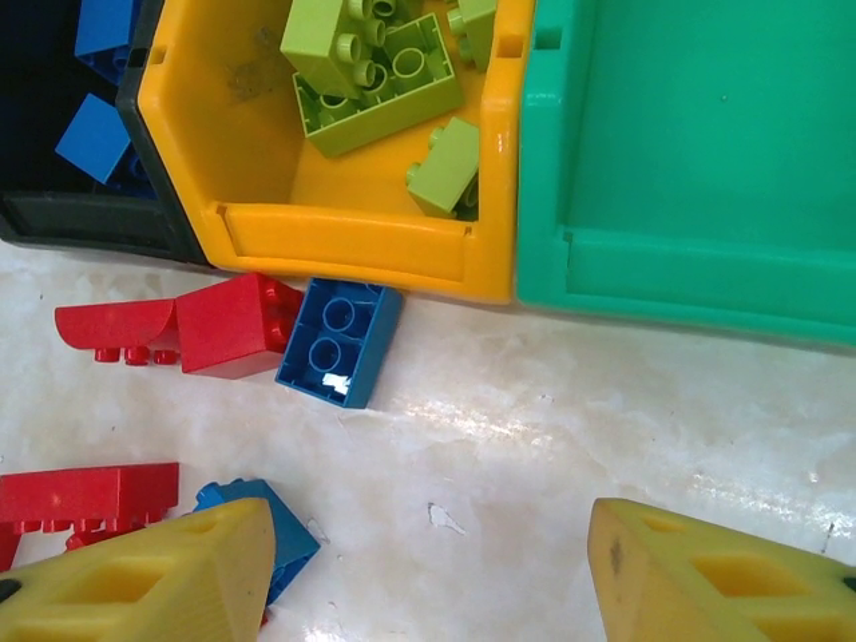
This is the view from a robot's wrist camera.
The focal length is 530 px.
Question: What planar nudge makes the fingers point straight at the blue brick at <109, 20> (centimeters)? Format: JSON Count right and up as positive.
Answer: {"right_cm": -15.0, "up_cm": 9.6}

Question: Give me the depth of the blue brick at <109, 20>. [centimeters] Format: JSON
Answer: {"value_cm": 24.5}

Question: Quick one: fingertip distance to the blue lego at <345, 324> (centimeters)? Format: JSON
Answer: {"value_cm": 12.6}

